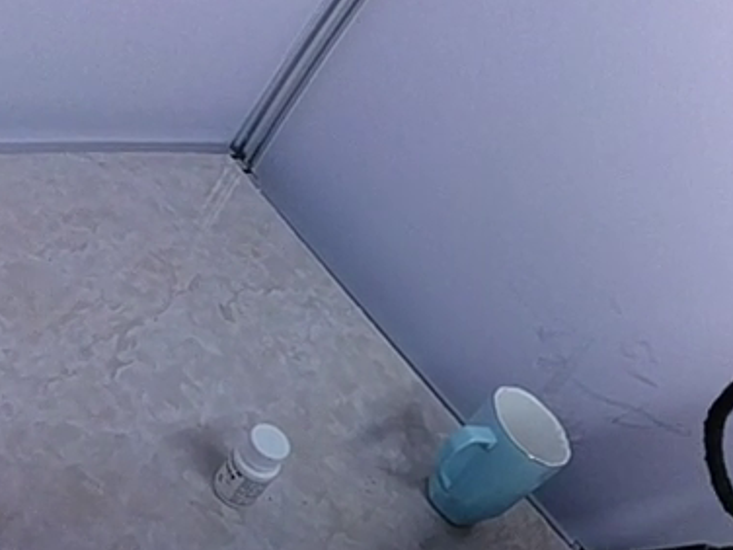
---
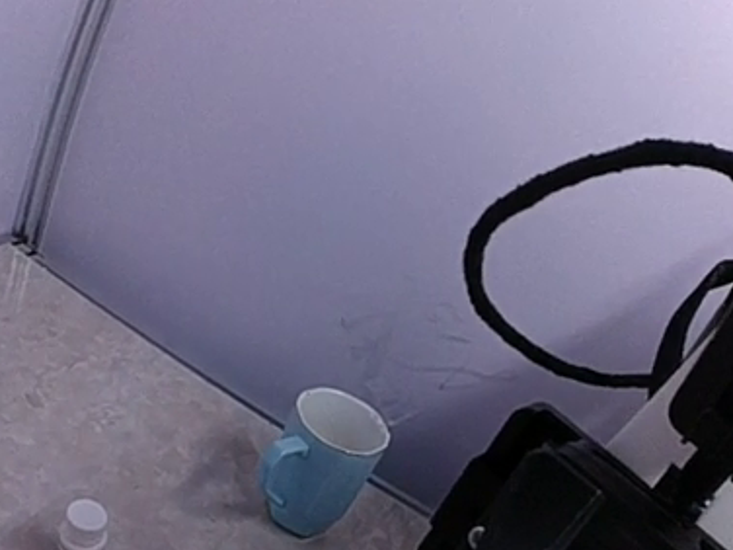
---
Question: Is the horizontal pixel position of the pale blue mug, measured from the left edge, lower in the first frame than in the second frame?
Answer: no

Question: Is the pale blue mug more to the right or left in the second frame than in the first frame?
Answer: left

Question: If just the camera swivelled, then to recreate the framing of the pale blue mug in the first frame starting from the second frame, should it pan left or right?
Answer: left

